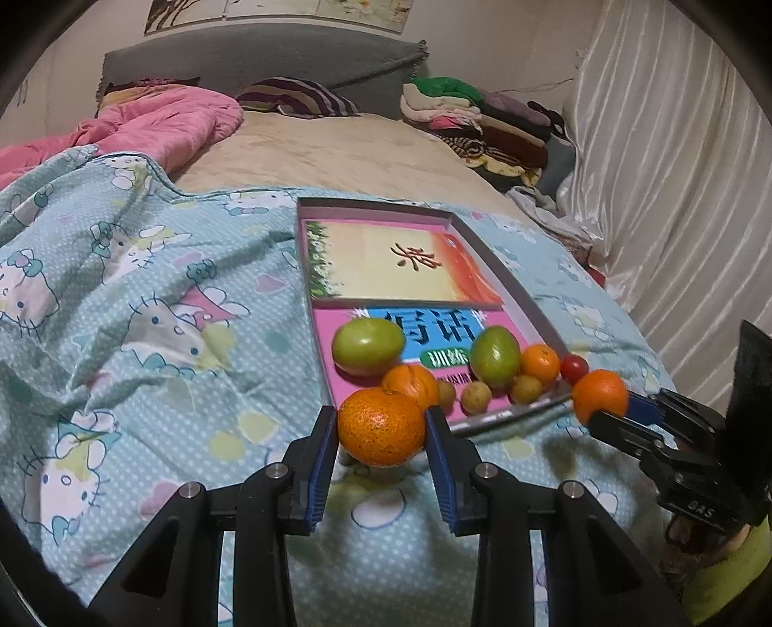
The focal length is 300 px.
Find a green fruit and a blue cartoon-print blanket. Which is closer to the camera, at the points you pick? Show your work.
Green fruit: pixel (368, 345), depth ~ 19.1 cm
Blue cartoon-print blanket: pixel (159, 362), depth ~ 16.5 cm
Comparison: 16.5 < 19.1
Closer: blue cartoon-print blanket
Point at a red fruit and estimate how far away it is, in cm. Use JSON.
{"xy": [574, 366], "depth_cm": 21.6}
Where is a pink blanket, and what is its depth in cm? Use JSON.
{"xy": [205, 120], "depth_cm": 49.7}
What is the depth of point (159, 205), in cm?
28.8
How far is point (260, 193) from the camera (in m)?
0.36
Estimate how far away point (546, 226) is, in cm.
120.4
